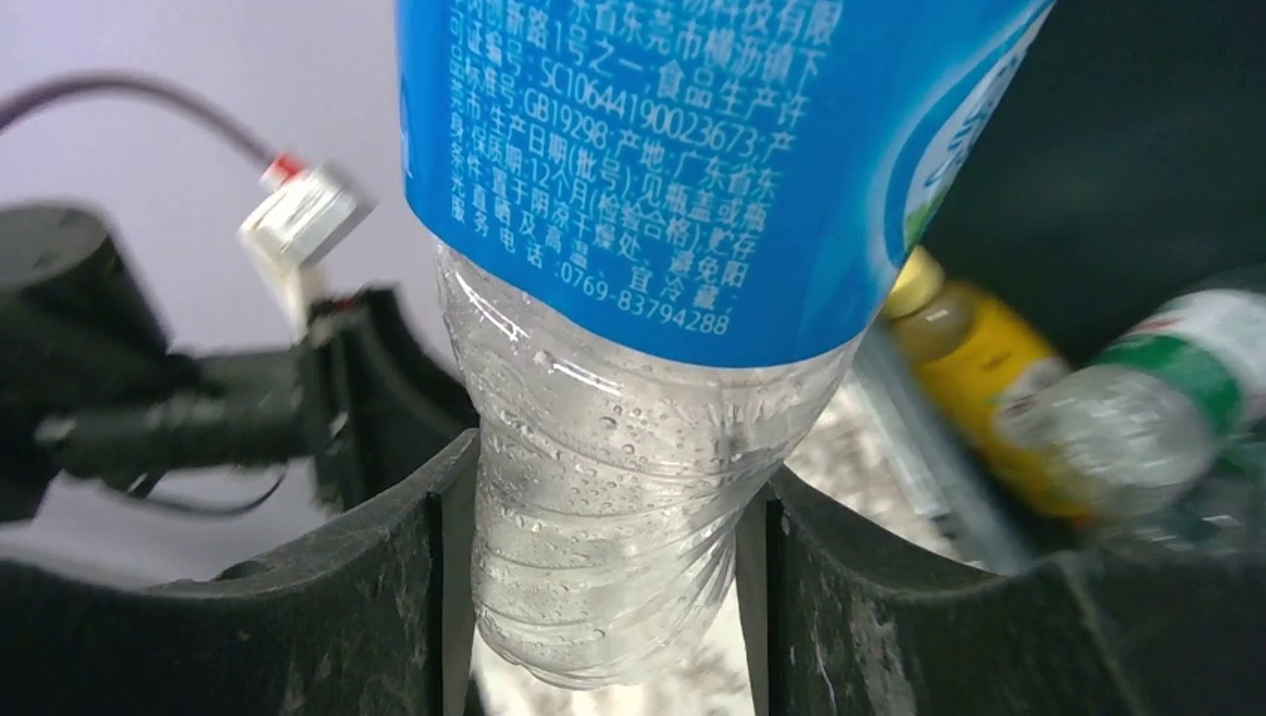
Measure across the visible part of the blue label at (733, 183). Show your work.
Physical size ≈ 6.8 cm
Edges: (406, 183), (950, 183)
Size in the image = 950 - 406 = 544 px
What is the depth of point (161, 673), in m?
0.05
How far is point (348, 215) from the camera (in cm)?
27.5
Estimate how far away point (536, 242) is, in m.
0.08
